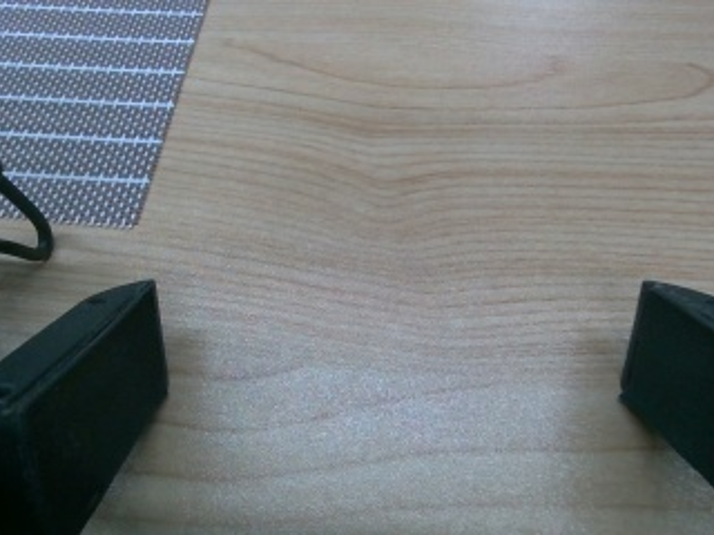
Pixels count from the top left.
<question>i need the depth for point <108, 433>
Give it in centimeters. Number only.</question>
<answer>6.7</answer>
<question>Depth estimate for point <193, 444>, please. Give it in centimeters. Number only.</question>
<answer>9.2</answer>
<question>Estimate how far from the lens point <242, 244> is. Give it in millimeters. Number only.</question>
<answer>112</answer>
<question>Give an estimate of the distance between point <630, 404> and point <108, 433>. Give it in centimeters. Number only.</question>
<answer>9.3</answer>
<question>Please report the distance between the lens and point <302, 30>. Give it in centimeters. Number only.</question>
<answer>14.5</answer>
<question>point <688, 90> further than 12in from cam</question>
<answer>Nope.</answer>
